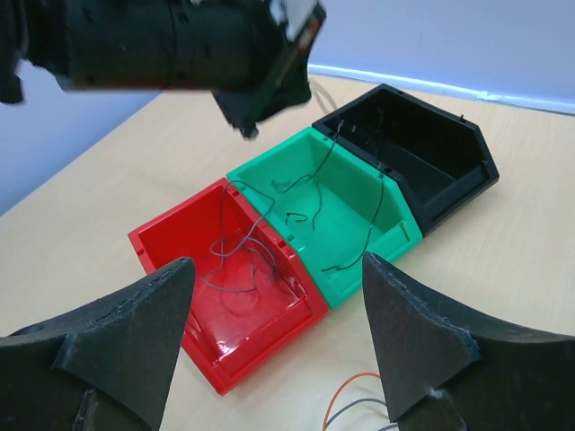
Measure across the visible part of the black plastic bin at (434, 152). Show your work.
Real span: about 18.0 cm
Edges: (364, 95), (470, 200)
Span in the image = sqrt((470 - 364)^2 + (200 - 95)^2) = 149 px
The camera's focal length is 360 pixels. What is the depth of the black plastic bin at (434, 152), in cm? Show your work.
Depth = focal length * real span / span in the image = 360 * 18.0 / 149 = 43.5 cm
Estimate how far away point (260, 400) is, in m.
0.311
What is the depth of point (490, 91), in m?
0.531
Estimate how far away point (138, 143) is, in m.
0.621
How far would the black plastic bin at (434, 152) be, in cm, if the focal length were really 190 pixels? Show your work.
Depth = focal length * real span / span in the image = 190 * 18.0 / 149 = 23.0 cm
